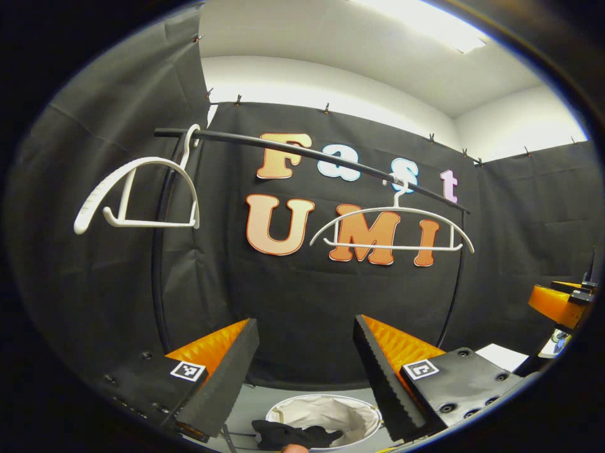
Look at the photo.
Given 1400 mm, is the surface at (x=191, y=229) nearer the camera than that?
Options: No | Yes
Yes
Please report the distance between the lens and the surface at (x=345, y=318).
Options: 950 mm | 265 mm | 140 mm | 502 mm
950 mm
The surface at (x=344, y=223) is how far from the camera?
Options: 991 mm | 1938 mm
991 mm
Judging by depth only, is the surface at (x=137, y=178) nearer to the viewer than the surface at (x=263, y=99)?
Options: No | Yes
Yes
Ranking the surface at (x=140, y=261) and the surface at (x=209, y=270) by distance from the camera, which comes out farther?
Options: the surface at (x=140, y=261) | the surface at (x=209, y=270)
the surface at (x=209, y=270)
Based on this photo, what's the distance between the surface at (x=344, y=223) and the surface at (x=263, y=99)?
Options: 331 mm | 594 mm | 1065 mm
1065 mm
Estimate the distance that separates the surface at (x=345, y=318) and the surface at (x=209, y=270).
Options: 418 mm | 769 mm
769 mm
